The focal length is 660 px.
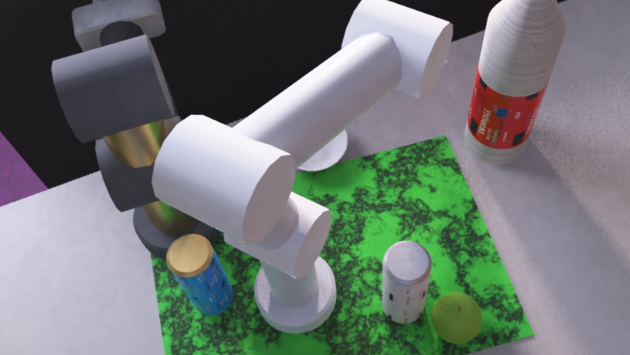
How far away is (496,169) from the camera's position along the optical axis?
3.052ft

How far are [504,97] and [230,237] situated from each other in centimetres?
38.0

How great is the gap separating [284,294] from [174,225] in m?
0.182

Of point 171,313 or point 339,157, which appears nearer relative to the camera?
point 171,313

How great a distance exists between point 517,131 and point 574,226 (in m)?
0.149

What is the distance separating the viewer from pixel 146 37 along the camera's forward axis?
690 mm

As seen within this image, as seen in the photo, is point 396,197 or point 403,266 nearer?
point 403,266

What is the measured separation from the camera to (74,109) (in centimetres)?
66.1

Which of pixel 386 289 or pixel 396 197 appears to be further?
pixel 396 197

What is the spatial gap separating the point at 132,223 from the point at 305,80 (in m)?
0.458

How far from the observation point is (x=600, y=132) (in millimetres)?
949

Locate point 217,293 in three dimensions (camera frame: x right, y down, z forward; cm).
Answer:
(-11.7, 13.9, 80.0)

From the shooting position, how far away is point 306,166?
94.5 centimetres

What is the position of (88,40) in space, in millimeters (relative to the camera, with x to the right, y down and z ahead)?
(-327, -198, 965)

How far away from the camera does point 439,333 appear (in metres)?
0.782

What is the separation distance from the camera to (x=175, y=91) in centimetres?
135.6

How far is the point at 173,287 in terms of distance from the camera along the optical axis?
2.862 ft
